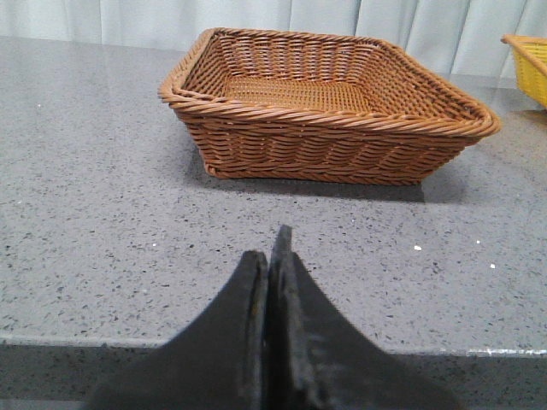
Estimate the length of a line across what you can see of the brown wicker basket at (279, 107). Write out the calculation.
Real span ≈ 22.9 cm
Edge pixels: (164, 100), (494, 114)
Apparent span = √((494 − 164)² + (114 − 100)²) = 330 px
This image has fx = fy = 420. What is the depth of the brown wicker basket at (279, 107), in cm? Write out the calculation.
Distance = focal length × real span ÷ apparent span = 420 × 22.9 ÷ 330 = 29.1 cm
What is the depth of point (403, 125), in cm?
26.9
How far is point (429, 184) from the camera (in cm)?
34.3
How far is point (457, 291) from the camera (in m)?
0.227
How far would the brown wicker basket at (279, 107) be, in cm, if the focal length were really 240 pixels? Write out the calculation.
Distance = focal length × real span ÷ apparent span = 240 × 22.9 ÷ 330 = 16.7 cm
